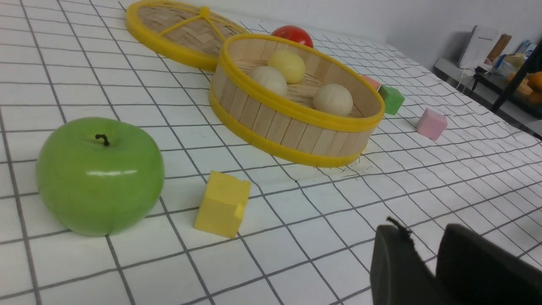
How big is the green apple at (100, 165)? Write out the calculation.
Actual size: about 7.8 cm
Edges: (100, 117), (100, 235)
Apparent size = 235 - 117 = 118 px
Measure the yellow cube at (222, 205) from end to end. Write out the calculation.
Actual size: about 4.8 cm
Edges: (214, 233), (232, 176)
Apparent size = sqrt((232 - 214)^2 + (233 - 176)^2) = 60 px
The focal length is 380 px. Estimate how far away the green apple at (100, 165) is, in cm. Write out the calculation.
Depth = focal length * actual size / apparent size = 380 * 7.8 / 118 = 25.1 cm
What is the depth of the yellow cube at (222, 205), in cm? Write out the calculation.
Depth = focal length * actual size / apparent size = 380 * 4.8 / 60 = 30.4 cm
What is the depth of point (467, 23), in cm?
136.4
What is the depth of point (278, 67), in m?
0.539
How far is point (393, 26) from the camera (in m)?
1.145
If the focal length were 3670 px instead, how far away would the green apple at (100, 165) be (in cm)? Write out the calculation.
Depth = focal length * actual size / apparent size = 3670 * 7.8 / 118 = 242.6 cm
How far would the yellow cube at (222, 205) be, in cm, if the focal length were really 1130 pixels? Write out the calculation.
Depth = focal length * actual size / apparent size = 1130 * 4.8 / 60 = 90.4 cm
